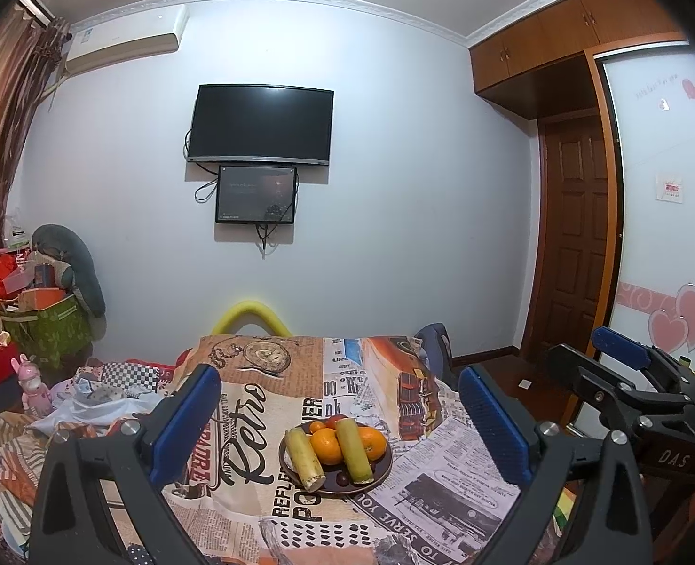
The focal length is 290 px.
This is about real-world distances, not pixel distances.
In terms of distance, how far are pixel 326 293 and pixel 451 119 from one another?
4.558ft

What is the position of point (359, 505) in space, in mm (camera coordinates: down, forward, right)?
(329, 335, 20)

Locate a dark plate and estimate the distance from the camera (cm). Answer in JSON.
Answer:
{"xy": [384, 470], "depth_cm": 39.5}

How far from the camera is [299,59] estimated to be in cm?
126.7

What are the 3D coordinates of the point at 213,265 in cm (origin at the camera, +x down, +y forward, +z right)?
(-9.0, 137.1, -68.4)

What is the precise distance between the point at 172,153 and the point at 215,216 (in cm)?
44.4

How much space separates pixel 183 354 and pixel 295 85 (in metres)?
1.421

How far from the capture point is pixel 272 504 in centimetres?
31.5

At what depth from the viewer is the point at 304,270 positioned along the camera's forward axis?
1522 mm

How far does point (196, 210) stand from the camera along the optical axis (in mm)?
1290

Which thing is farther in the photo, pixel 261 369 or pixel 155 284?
pixel 155 284

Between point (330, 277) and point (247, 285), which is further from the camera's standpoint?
point (330, 277)

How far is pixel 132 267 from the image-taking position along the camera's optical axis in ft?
4.007

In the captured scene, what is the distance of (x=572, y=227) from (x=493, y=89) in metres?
1.130

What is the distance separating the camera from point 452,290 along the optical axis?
72.63 inches

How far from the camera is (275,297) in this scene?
150.3cm

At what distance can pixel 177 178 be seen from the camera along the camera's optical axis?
1.223 metres

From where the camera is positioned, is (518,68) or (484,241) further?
(484,241)
